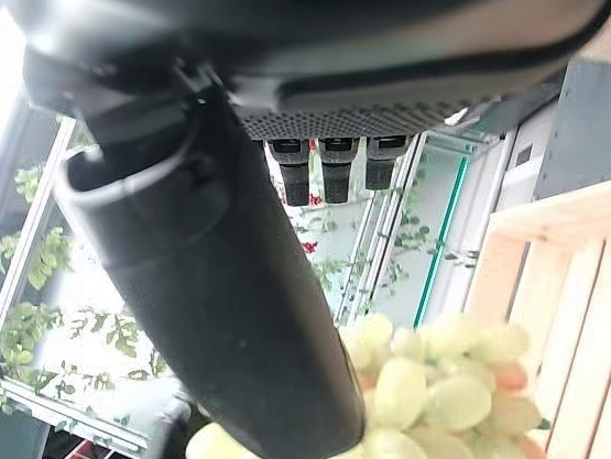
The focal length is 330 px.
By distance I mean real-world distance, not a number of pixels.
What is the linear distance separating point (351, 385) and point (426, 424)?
0.162ft

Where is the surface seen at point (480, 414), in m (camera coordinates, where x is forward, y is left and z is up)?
(0.125, -0.065, -0.069)

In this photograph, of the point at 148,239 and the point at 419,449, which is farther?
the point at 419,449

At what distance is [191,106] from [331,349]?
68 millimetres

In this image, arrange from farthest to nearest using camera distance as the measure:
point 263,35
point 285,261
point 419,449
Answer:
1. point 419,449
2. point 285,261
3. point 263,35

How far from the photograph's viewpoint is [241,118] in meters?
0.072

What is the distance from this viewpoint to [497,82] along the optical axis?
5.7 cm

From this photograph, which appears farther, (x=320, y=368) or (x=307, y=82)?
(x=320, y=368)

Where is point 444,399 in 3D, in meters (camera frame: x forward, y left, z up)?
(0.129, -0.053, -0.065)

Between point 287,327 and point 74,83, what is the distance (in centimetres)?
5.9

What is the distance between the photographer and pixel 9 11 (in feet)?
0.158

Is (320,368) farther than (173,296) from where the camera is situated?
Yes

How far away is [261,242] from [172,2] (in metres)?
0.039

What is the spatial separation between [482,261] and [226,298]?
453mm

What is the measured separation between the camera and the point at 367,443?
12.6 centimetres

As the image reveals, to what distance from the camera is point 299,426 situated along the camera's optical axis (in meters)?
0.087

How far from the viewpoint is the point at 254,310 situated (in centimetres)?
6.5

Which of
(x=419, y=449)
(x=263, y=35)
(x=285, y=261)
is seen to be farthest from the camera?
(x=419, y=449)

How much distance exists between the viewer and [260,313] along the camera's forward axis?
0.066 metres

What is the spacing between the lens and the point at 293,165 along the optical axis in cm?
15.0

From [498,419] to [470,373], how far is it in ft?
0.061

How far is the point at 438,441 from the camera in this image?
5.04 inches

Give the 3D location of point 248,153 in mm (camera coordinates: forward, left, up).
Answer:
(60, 11, 14)
